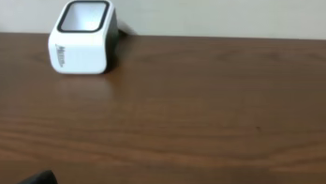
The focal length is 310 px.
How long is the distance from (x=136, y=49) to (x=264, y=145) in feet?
1.081

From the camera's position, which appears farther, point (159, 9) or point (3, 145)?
point (159, 9)

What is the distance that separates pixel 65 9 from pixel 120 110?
0.216 metres

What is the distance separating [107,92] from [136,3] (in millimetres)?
212

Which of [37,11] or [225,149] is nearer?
[225,149]

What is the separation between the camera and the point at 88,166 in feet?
1.125

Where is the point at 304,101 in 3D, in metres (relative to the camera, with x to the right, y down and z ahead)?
(0.200, 0.014, 0.405)

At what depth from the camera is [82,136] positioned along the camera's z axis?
385 millimetres

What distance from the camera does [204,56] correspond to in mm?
543

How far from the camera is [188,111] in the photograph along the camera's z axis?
409 mm

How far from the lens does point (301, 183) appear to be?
29.2 cm

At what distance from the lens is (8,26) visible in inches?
26.06

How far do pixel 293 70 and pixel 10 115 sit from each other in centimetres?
42.5

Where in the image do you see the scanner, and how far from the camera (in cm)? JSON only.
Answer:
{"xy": [82, 36], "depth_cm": 48.2}

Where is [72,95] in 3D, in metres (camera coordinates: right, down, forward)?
(-0.128, 0.006, 0.462)

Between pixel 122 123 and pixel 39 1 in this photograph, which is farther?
pixel 39 1

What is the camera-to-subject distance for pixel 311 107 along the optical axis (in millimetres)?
394

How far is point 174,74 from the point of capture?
495 millimetres
